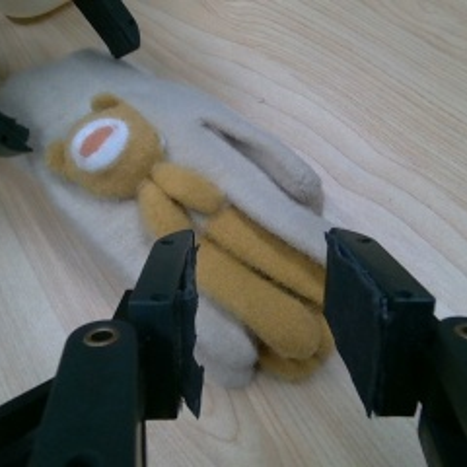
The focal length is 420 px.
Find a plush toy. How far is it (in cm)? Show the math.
Pixel: (158, 166)
Opposite edges: (115, 266), (263, 134)
Size in pixels = √((263 - 115)² + (266 - 134)²) = 198 px
Real size ≈ 8.4 cm
Depth = focal length × real size / size in pixels = 420 × 8.4 / 198 = 17.8 cm
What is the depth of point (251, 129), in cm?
18.2
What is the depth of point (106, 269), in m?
0.199
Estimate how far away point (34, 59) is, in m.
0.280
